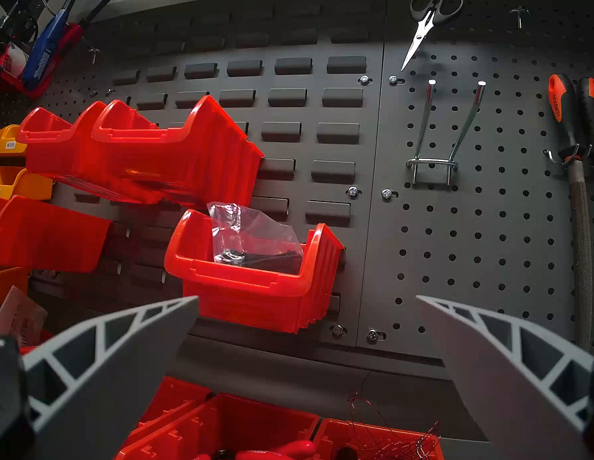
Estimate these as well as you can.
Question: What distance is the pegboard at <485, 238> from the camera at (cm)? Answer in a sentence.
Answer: Looking through the camera, the pegboard at <485, 238> is about 32.0 cm away.

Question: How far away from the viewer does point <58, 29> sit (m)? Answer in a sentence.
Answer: The depth of point <58, 29> is 0.437 m.

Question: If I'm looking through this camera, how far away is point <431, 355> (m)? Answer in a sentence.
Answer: The camera is separated from point <431, 355> by 0.310 m.

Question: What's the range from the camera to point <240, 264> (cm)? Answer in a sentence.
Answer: Seen from the camera, point <240, 264> lies at a depth of 24.3 cm.

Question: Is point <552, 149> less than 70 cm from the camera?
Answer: Yes

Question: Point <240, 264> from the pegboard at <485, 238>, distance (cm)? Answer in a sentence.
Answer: Point <240, 264> and the pegboard at <485, 238> sit about 25.2 cm from each other.

